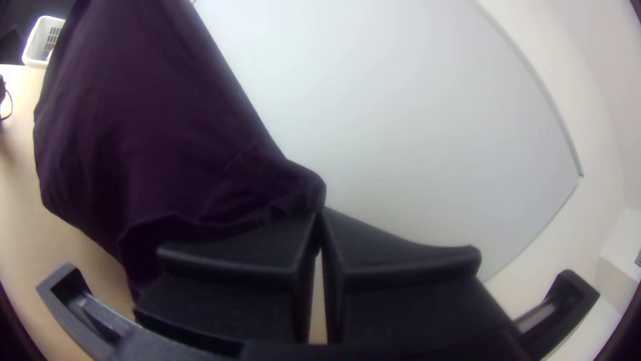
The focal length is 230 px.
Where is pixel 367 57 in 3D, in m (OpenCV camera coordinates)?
(0.128, -0.266, 0.589)

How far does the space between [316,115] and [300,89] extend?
0.09 metres

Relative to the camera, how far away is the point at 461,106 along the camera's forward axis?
531 mm

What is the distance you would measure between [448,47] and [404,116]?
0.25 metres

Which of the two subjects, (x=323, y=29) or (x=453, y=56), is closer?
(x=453, y=56)

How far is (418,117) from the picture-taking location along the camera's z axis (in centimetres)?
56.6

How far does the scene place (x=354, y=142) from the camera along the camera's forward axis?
2.025 ft

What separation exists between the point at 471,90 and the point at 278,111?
56.3 cm

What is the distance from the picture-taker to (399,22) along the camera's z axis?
0.56 meters

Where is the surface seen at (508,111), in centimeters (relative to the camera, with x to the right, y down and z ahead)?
(53.7, -11.9, 48.8)

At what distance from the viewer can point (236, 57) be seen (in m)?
0.70

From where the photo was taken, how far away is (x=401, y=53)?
0.56m

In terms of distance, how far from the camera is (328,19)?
60.8cm

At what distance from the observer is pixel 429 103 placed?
55.5cm

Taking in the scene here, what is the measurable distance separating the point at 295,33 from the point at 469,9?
0.56 meters
